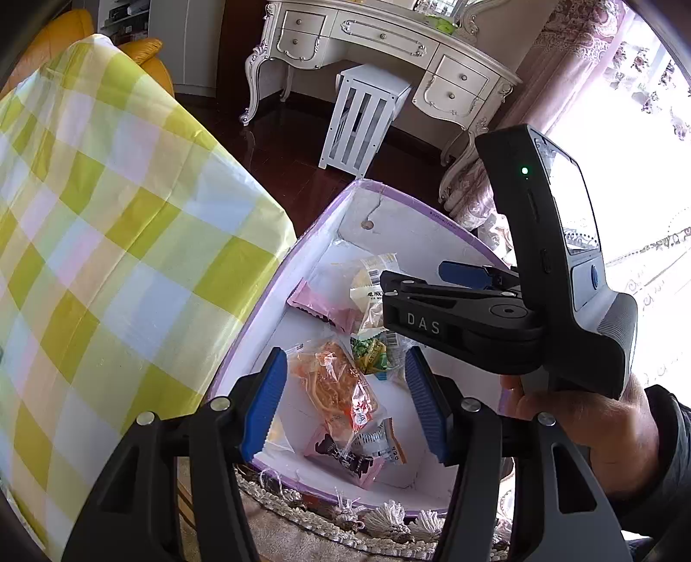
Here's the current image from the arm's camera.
Input: Pixel (482, 111) from pixel (246, 83), distance, in cm?
Output: distance from pixel (482, 111) to pixel (246, 83) is roughly 120.6 cm
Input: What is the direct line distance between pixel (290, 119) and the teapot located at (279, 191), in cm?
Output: There isn't a teapot in this view.
Input: Give the pixel coordinates of an orange pack.
Output: (337, 389)
Input: the box located at (389, 216) further than 80 cm from cam
Answer yes or no.
Output: No
